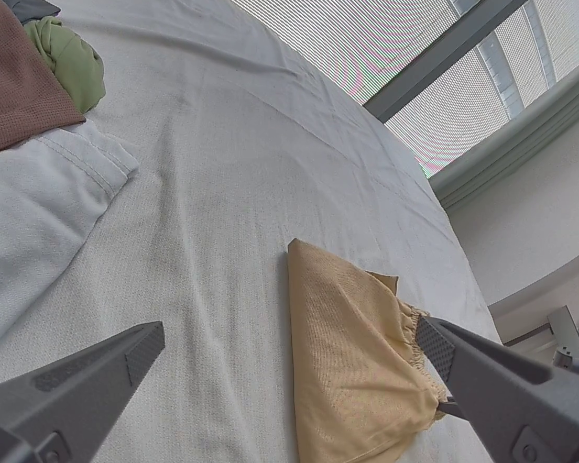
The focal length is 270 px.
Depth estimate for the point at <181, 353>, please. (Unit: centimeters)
About 19.9 centimeters
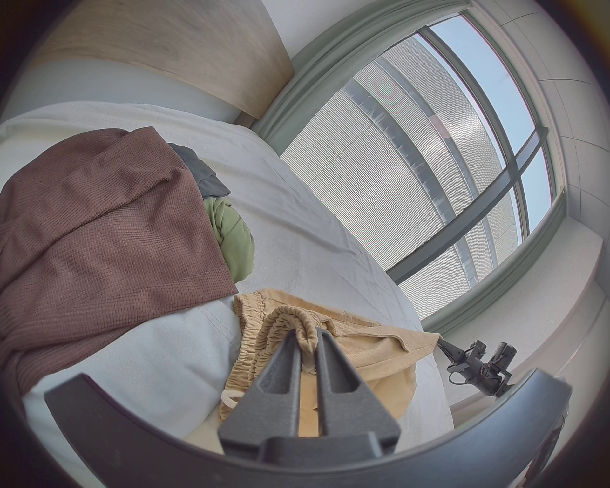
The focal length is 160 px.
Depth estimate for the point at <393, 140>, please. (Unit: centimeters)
About 92.6 centimeters
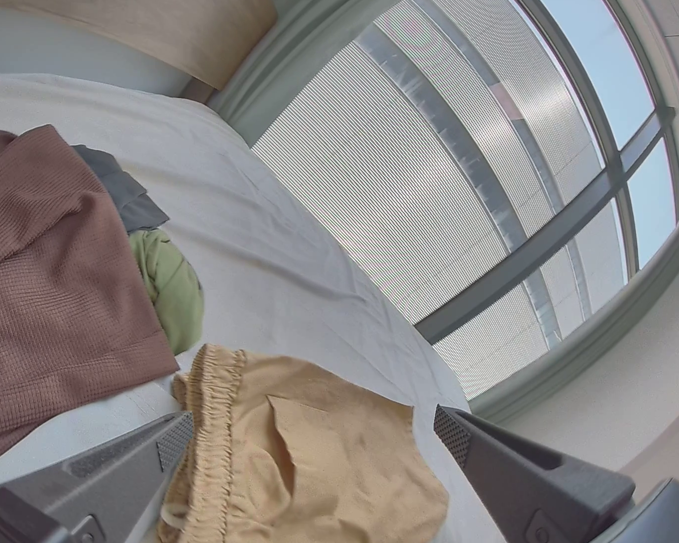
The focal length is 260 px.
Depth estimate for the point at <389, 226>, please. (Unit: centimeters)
About 123.4 centimeters
